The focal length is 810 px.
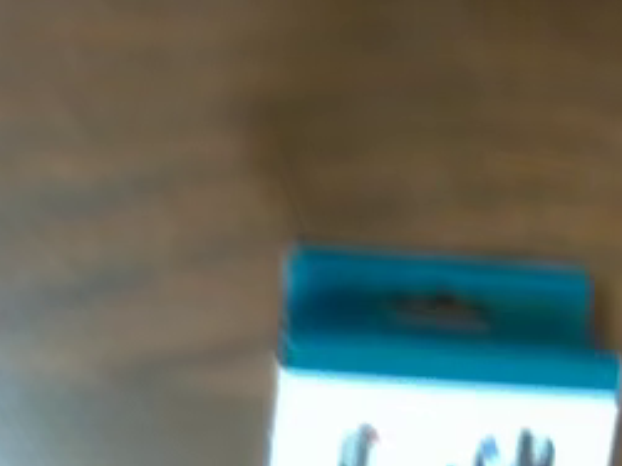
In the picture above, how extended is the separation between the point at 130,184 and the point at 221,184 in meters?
0.02

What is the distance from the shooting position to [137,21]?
184 mm

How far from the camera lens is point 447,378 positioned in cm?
17.6

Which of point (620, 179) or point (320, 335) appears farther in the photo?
point (620, 179)

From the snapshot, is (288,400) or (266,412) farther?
(266,412)

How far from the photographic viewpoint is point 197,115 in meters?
0.19

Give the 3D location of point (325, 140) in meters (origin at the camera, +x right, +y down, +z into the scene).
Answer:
(0.003, -0.022, 0.190)

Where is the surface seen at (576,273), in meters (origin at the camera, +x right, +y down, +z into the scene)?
(0.064, 0.010, 0.199)

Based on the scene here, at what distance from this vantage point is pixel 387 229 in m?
0.19

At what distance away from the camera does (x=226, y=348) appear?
192 millimetres

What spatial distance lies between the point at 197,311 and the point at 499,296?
0.07 meters

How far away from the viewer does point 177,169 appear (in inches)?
7.39

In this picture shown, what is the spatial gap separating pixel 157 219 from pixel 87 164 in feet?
0.07

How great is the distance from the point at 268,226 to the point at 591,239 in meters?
0.08

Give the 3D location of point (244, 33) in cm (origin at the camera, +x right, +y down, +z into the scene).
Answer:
(-1.6, -4.5, 18.7)

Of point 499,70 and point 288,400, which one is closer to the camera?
point 288,400

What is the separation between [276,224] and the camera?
19.1 centimetres

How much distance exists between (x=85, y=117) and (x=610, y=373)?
0.431ft

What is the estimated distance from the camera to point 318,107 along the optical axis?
0.19m

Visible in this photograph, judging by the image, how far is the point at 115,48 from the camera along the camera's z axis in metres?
0.18

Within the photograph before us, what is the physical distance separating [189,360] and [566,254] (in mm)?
95
